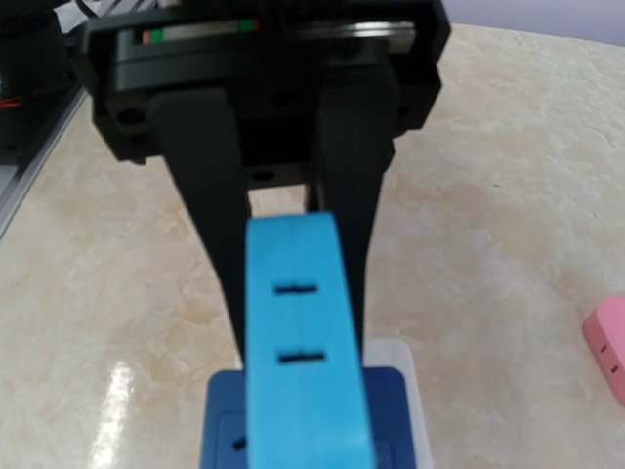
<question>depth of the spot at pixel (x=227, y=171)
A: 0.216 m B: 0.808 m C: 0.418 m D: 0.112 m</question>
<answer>D: 0.112 m</answer>
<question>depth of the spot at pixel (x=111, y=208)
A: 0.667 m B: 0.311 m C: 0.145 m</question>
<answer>B: 0.311 m</answer>
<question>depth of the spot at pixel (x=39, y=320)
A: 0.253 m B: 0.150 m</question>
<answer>A: 0.253 m</answer>
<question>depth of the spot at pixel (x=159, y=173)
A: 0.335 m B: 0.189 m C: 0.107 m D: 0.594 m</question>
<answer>A: 0.335 m</answer>
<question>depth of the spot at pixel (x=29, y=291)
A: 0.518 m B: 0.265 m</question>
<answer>B: 0.265 m</answer>
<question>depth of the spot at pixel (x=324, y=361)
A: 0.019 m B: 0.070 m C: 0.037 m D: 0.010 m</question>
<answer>B: 0.070 m</answer>
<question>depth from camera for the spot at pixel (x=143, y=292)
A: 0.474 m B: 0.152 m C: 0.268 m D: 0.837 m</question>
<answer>C: 0.268 m</answer>
